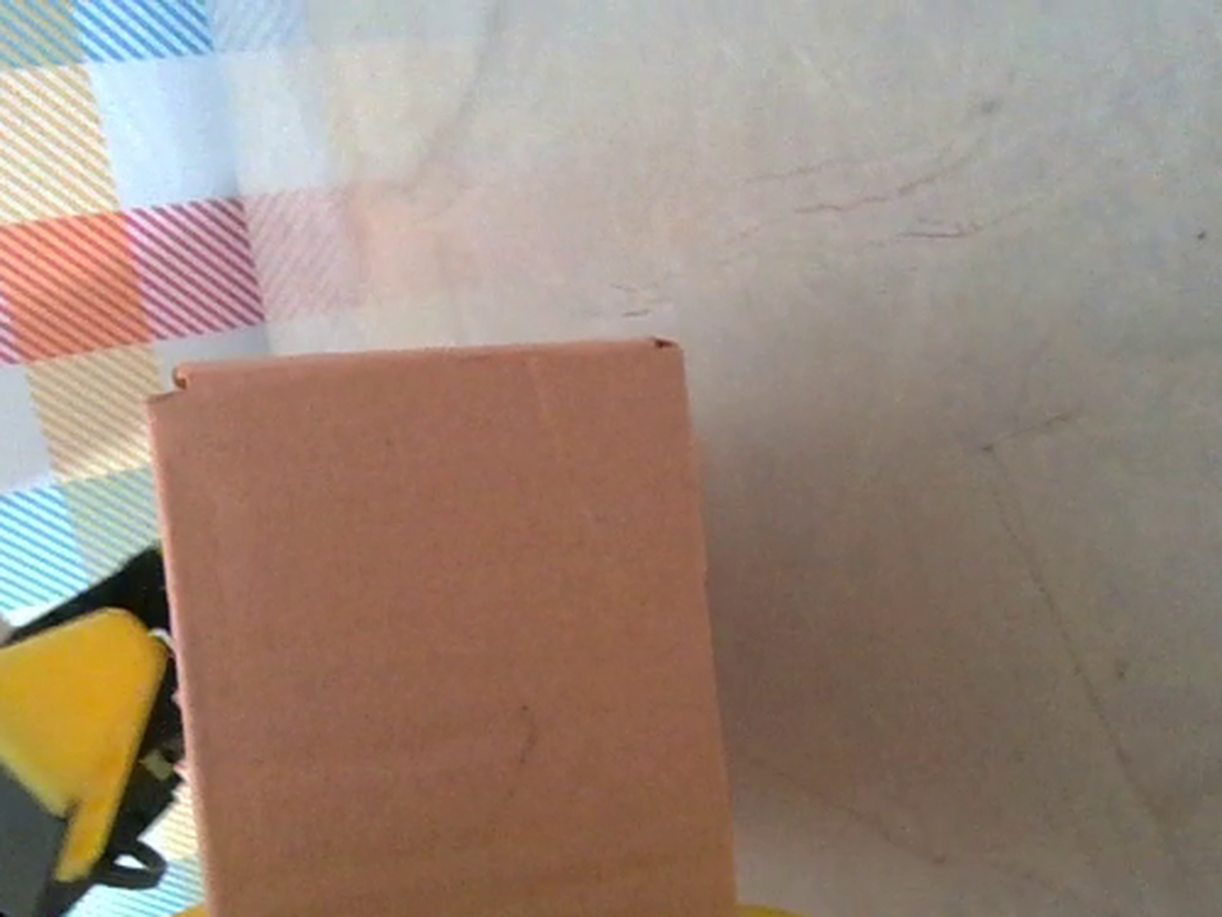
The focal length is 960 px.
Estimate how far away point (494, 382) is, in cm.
7.2
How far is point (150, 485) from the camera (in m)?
0.709
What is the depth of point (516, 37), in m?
0.193
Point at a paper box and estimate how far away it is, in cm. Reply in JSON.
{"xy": [436, 551], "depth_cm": 7.2}
